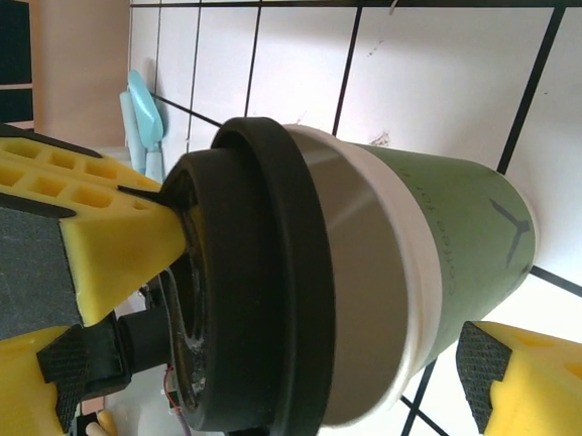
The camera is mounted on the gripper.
Question: After a left-right flip of the picture, where would the black lid seen at [249, 289] sit relative to the green paper cup seen at [431, 233]: right or left?
Answer: right

Question: If you tore the picture into two strips with a vertical tear separating the black lid seen at [249, 289] from the green paper cup seen at [431, 233], which strip would the black lid seen at [249, 289] be on, the left or right strip?
Answer: left

